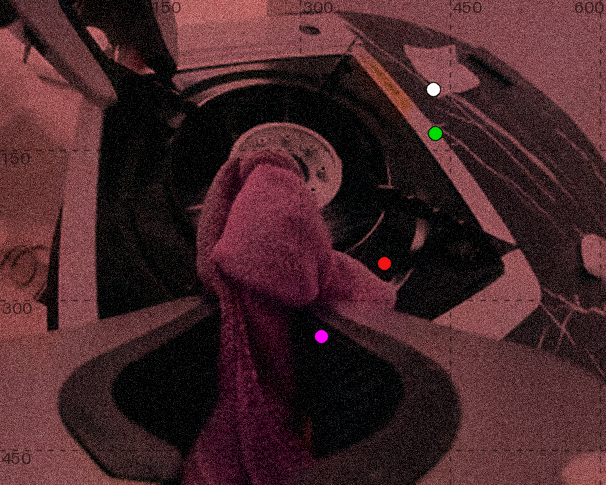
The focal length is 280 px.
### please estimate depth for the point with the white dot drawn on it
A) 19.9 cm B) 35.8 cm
B) 35.8 cm

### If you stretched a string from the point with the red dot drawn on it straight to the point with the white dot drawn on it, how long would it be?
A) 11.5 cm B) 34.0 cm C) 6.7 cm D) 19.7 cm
B) 34.0 cm

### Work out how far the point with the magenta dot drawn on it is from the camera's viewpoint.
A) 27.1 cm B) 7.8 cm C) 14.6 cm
B) 7.8 cm

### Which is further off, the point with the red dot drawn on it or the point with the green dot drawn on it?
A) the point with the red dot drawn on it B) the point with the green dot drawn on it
B) the point with the green dot drawn on it

